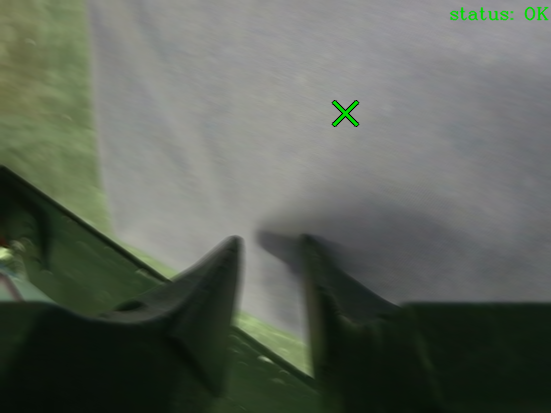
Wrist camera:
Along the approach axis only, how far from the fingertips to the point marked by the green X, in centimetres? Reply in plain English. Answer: Around 2.3 centimetres to go.
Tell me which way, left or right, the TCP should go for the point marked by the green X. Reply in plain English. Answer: From what I can see, right.
